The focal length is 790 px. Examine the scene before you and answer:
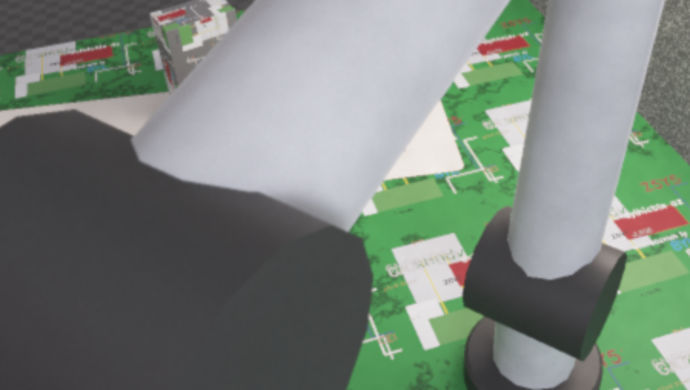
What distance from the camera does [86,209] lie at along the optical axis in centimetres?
22.7

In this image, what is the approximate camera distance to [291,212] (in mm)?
233

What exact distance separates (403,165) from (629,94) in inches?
20.23

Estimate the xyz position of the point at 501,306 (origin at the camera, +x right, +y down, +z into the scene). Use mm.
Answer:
(135, 96, 686)

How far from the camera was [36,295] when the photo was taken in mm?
217

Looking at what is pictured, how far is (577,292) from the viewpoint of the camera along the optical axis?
0.65 meters

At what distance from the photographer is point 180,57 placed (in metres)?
1.08

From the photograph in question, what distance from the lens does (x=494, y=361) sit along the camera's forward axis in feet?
2.56

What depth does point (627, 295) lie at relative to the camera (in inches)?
34.44

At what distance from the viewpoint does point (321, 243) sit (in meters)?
0.23

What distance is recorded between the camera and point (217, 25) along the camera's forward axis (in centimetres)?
108.3

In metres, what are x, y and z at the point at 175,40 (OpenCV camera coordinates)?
(-0.225, -0.207, 1.064)

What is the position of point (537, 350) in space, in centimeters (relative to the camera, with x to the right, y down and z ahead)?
(17.3, 14.0, 71.7)
